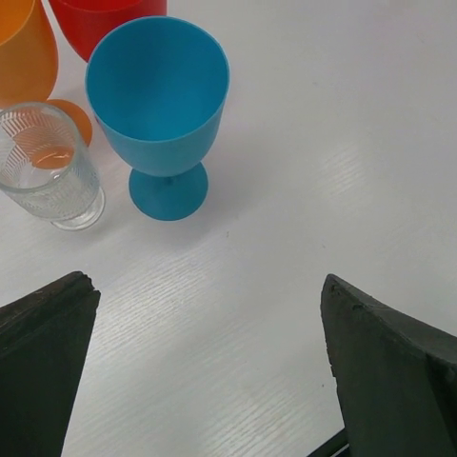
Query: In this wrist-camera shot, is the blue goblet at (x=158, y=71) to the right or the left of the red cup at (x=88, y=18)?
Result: right
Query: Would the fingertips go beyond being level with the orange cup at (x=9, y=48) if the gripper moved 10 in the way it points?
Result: Yes
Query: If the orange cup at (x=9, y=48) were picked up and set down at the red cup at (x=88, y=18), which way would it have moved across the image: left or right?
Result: right
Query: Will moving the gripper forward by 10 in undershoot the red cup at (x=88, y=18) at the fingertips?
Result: No
